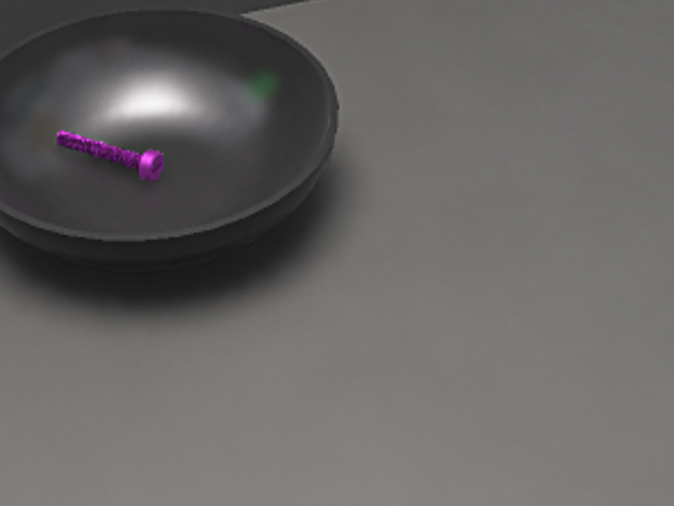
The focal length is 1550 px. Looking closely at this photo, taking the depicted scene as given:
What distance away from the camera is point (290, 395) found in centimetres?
50.9

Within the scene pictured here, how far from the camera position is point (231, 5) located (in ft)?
2.196

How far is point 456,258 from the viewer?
558mm

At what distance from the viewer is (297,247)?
56.3 centimetres

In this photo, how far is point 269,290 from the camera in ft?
1.791

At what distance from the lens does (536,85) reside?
635 millimetres

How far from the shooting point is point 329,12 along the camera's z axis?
67.5 cm
